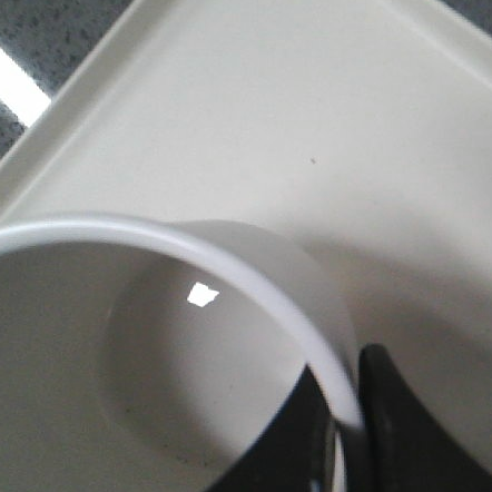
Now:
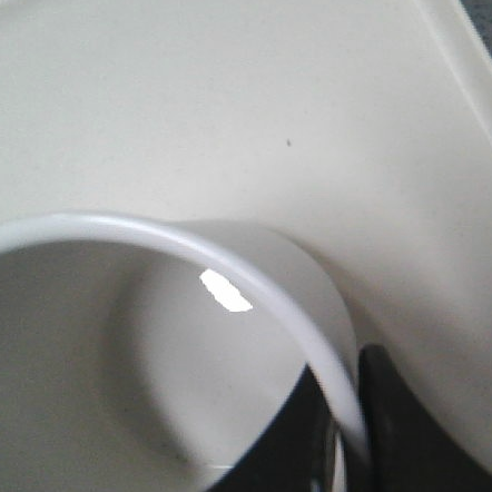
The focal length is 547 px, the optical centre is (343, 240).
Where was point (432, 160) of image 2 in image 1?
[440, 125]
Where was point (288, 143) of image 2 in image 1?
[313, 161]
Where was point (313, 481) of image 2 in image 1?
on the gripper
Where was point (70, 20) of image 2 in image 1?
[121, 139]
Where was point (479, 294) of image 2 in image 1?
out of view
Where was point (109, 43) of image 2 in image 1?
[153, 144]
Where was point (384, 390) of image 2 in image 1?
on the gripper
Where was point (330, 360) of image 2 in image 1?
moved
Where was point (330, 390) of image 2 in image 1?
moved
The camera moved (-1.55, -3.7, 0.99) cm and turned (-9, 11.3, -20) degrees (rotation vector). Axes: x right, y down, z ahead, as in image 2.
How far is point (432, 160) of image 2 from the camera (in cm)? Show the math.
Match in image 1: (440, 125)
Lens distortion: small
Corrected for the turn = (440, 125) rotated by (9, -11.3, 20) degrees = (384, 60)
Shift in y = 60 - 160 = -100 px
Pixels from centre = 60 - 240 = -180 px
Depth = (focal length × move down - pixels from centre × move ahead) / shift = (547 × (-3.7) - (-180) × 0.99) / (-100) = (-2023.9 - (-178.2)) / (-100) = -1845.7 / (-100) = 18.5 cm
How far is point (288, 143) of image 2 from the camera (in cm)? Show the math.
Match in image 1: (313, 161)
Lens distortion: small
Corrected for the turn = (313, 161) rotated by (9, -11.3, 20) degrees = (248, 43)
Shift in y = 43 - 143 = -100 px
Pixels from centre = 43 - 240 = -197 px
Depth = (focal length × move down - pixels from centre × move ahead) / shift = (547 × (-3.7) - (-197) × 0.99) / (-100) = (-2023.9 - (-195.03)) / (-100) = -1828.87 / (-100) = 18.3 cm
